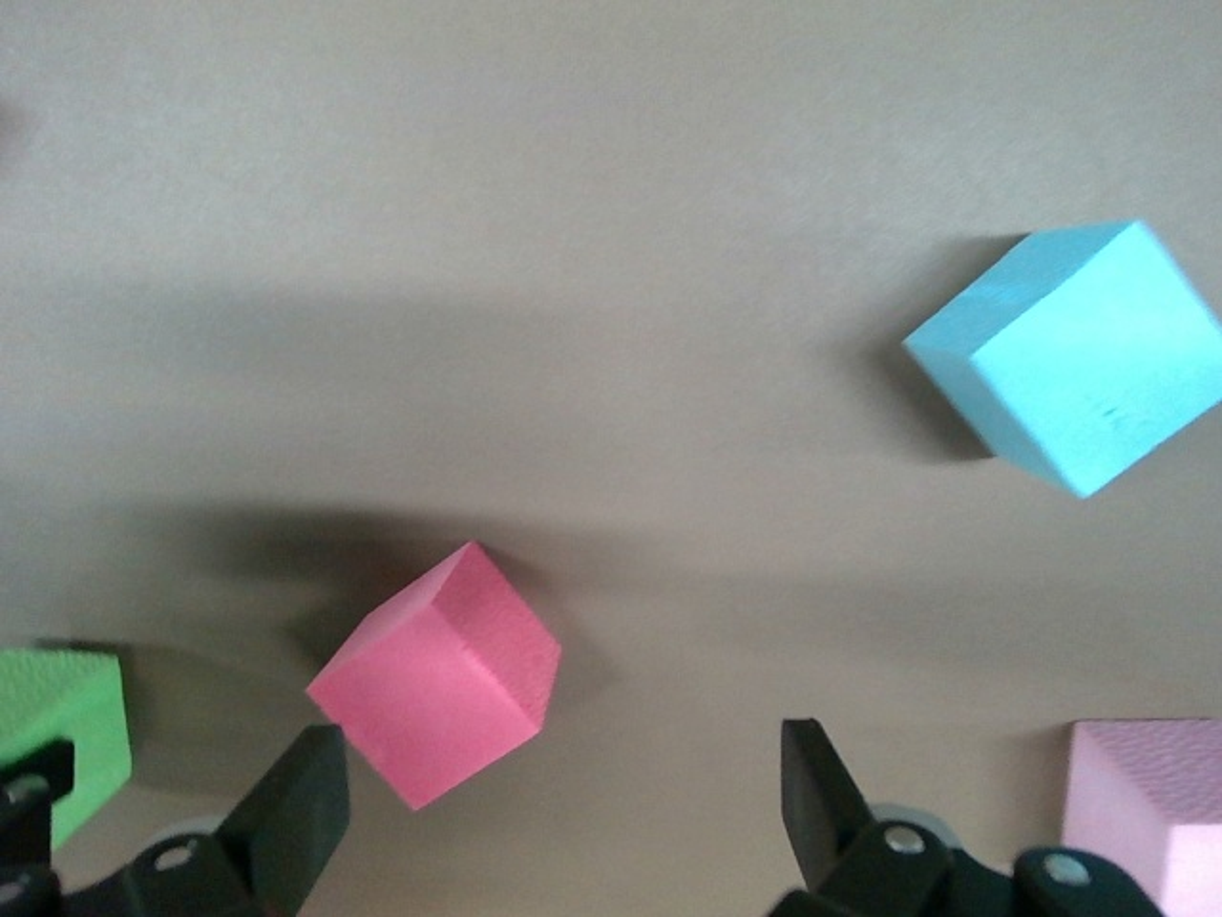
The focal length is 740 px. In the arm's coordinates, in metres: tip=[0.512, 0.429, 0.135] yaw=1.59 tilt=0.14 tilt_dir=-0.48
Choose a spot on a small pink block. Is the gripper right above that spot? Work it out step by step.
Small pink block: pixel (440, 686)
Where the gripper would land: (608, 527)
Offset right in the image ≈ -0.054 m
Offset up in the image ≈ -0.037 m
Image right, in the arm's axes = (cos(yaw), sin(yaw)) = (cos(1.59), sin(1.59)) = (-0.019, 1.000)
Image up, in the arm's axes = (-sin(yaw), cos(yaw)) = (-1.000, -0.019)
Move = offset right · image right + offset up · image up = -0.054 · (-0.019, 1.000) + (-0.037) · (-1.000, -0.019) = (0.038, -0.053) m
Target = tip + move = (0.512, 0.429) + (0.038, -0.053) = (0.550, 0.376) m
Distance to move = √(0.038² + (-0.053)²) = 0.065 m
Lined up (within 0.02 m)? 0.065 ≥ 0.02, so no
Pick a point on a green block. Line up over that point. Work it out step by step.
Green block: pixel (58, 692)
Where the gripper would land: (608, 527)
Offset right in the image ≈ -0.219 m
Offset up in the image ≈ -0.060 m
Image right, in the arm's axes = (cos(yaw), sin(yaw)) = (cos(1.59), sin(1.59)) = (-0.019, 1.000)
Image up, in the arm's axes = (-sin(yaw), cos(yaw)) = (-1.000, -0.019)
Move = offset right · image right + offset up · image up = -0.219 · (-0.019, 1.000) + (-0.060) · (-1.000, -0.019) = (0.064, -0.218) m
Target = tip + move = (0.512, 0.429) + (0.064, -0.218) = (0.576, 0.211) m
Distance to move = √(0.064² + (-0.218)²) = 0.227 m
Lined up before the move (within 0.02 m)? 0.227 ≥ 0.02, so no
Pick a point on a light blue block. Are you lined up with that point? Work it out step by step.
Light blue block: pixel (1079, 354)
Where the gripper would land: (608, 527)
Offset right in the image ≈ 0.145 m
Offset up in the image ≈ 0.074 m
Image right, in the arm's axes = (cos(yaw), sin(yaw)) = (cos(1.59), sin(1.59)) = (-0.019, 1.000)
Image up, in the arm's axes = (-sin(yaw), cos(yaw)) = (-1.000, -0.019)
Move = offset right · image right + offset up · image up = 0.145 · (-0.019, 1.000) + 0.074 · (-1.000, -0.019) = (-0.077, 0.144) m
Target = tip + move = (0.512, 0.429) + (-0.077, 0.144) = (0.435, 0.573) m
Distance to move = √((-0.077)² + 0.144²) = 0.163 m
Lined up (within 0.02 m)? 0.163 ≥ 0.02, so no
